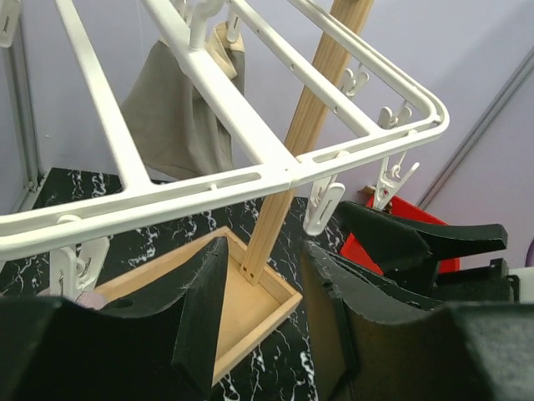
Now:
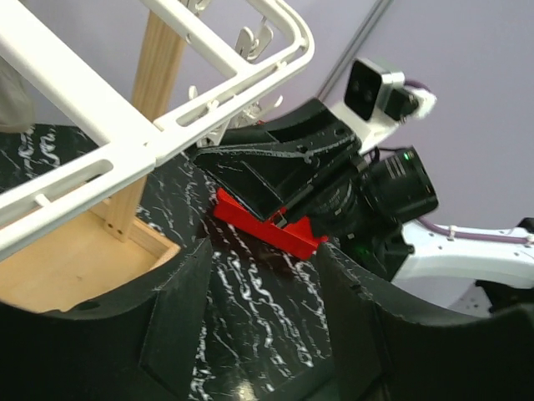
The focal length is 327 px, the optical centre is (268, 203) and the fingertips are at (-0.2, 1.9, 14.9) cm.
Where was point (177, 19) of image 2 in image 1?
[329, 96]
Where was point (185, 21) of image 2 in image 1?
[336, 97]
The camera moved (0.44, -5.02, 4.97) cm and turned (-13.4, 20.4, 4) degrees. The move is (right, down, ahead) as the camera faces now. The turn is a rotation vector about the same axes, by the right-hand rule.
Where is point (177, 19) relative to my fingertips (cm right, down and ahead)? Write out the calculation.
Match in image 1: (329, 96)
Lens distortion: small
With the camera's turn undone = (329, 96) rotated by (13.4, -20.4, -4) degrees = (200, 1)
Disparity in x = 200 - 177 = 23 px
Pixels from centre = 200 - 268 = -68 px
Depth = (focal length * move right - pixels from centre * move ahead) / disparity = (327 * 0.44 - (-68) * 4.97) / 23 = (143.88 - (-337.96)) / 23 = 481.84 / 23 = 20.9 cm
Right of the camera: about -5.9 cm
Down from the camera: about -11.9 cm
From the fingertips = (right, down, depth) - fingertips = (-5.9, -11.9, 20.9) - (-0.2, 1.9, 14.9) = (-5.7, -13.8, 6.0) cm
Between the fingers? no
